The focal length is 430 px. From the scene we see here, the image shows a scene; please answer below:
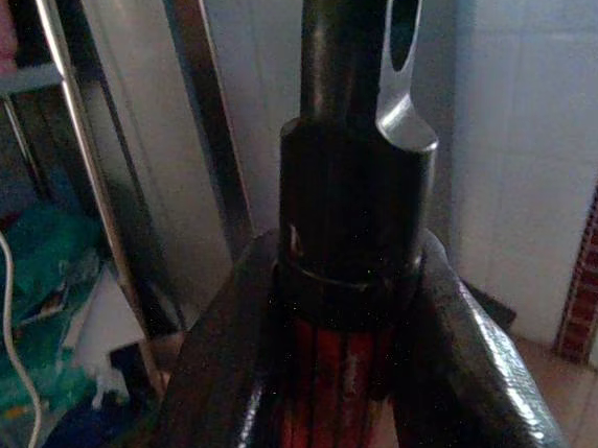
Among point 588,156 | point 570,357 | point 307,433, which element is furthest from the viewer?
point 570,357

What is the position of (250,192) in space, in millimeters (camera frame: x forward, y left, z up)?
(488, 55, 36)

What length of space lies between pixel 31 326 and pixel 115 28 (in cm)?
42.2

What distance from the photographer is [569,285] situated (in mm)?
920

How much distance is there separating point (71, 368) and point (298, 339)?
577 mm

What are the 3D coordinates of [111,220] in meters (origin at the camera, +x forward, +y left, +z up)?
(0.639, 0.280, 0.005)

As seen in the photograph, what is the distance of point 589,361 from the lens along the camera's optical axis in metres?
0.97

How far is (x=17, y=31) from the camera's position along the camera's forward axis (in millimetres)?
514

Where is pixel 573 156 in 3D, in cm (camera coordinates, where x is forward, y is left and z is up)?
(80.6, -52.5, 13.0)

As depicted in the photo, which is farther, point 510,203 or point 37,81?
point 510,203

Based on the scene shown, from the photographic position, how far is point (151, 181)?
60.0cm

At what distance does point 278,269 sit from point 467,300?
31 millimetres

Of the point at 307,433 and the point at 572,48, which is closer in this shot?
the point at 307,433

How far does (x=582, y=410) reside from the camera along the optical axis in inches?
34.48

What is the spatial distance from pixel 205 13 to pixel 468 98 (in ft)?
2.24

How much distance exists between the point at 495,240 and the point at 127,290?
808 millimetres

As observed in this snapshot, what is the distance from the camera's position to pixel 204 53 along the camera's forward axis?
1.349ft

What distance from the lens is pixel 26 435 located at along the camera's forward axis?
22.56 inches

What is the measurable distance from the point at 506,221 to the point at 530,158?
162 millimetres

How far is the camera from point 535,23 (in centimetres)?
75.9

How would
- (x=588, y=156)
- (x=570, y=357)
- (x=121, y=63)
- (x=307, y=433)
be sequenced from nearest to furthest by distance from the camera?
(x=307, y=433)
(x=121, y=63)
(x=588, y=156)
(x=570, y=357)

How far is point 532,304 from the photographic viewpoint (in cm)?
100.8

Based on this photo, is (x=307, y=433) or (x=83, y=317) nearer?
(x=307, y=433)
